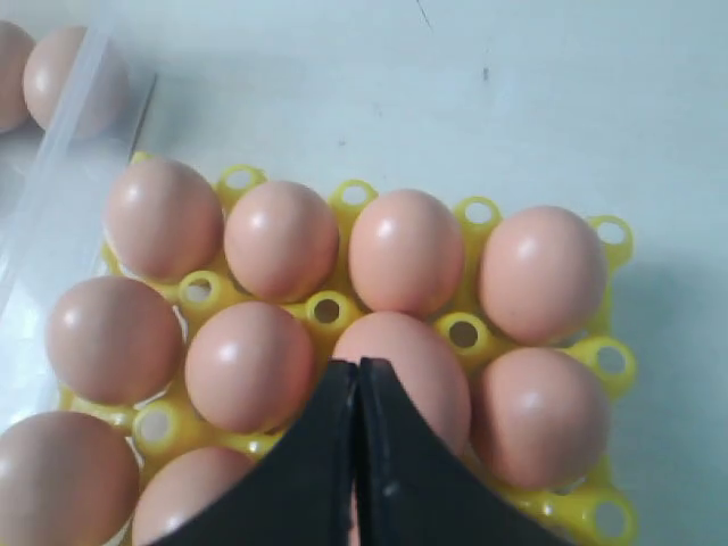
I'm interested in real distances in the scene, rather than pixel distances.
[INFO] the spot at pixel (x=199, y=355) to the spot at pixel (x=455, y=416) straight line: 0.081 meters
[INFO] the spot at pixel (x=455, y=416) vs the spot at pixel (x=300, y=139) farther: The spot at pixel (x=300, y=139)
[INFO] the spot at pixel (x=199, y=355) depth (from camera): 0.178 meters
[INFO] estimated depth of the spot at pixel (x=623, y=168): 0.263 meters
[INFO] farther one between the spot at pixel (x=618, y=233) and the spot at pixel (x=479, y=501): The spot at pixel (x=618, y=233)
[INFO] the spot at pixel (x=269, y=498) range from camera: 0.068 meters
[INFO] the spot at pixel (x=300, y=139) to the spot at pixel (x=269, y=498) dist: 0.232 meters
